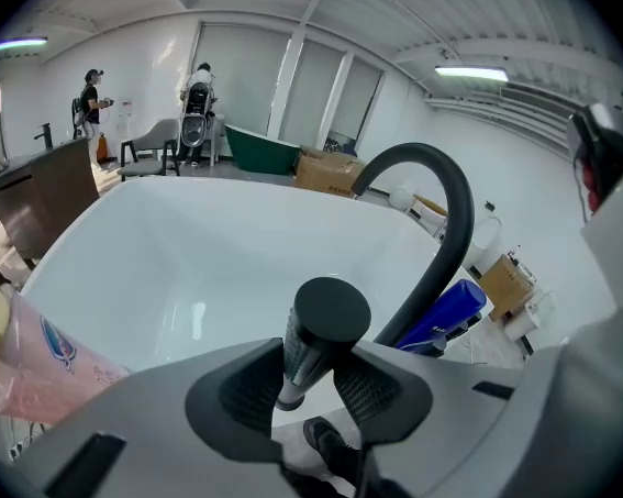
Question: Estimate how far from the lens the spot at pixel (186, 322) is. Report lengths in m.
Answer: 0.570 m

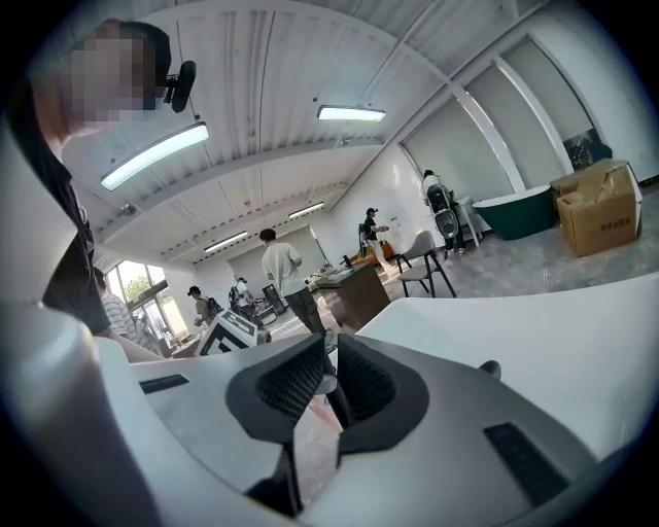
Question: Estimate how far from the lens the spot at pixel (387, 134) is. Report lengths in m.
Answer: 2.823 m

